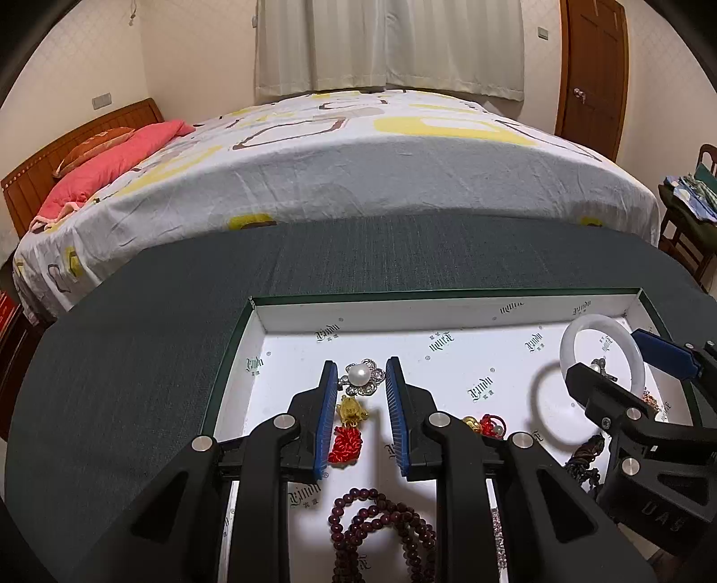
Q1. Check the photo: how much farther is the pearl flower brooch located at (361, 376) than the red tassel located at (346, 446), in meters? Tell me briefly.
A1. 0.032 metres more distance.

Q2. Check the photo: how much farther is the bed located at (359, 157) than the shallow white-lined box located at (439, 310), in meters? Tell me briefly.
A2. 0.156 metres more distance.

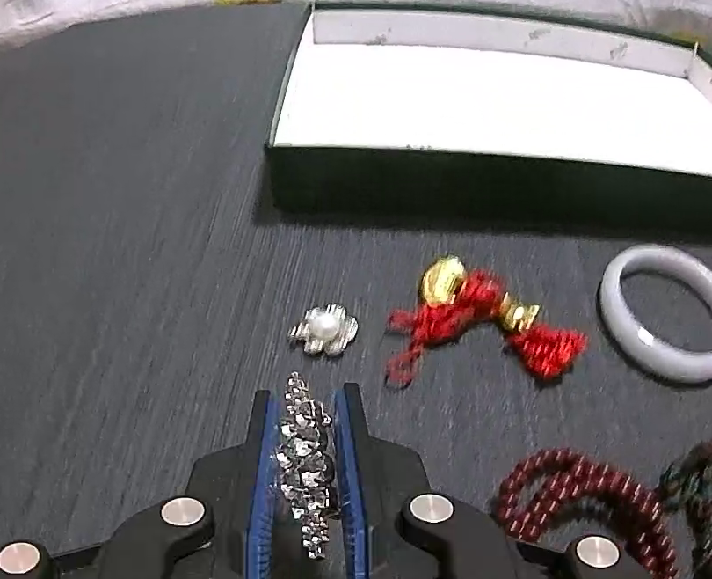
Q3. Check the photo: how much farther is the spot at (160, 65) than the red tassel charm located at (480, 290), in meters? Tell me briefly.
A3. 0.187 metres more distance.

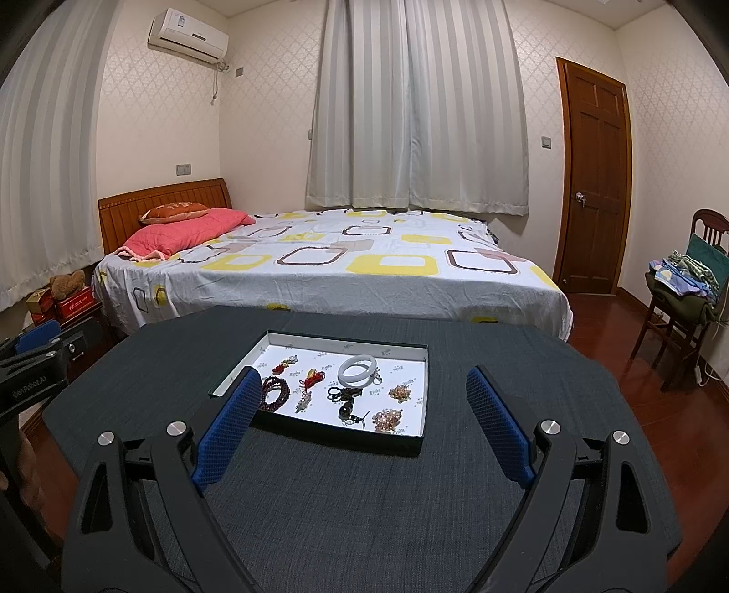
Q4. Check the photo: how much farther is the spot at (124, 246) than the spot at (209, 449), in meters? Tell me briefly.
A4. 1.019 metres more distance.

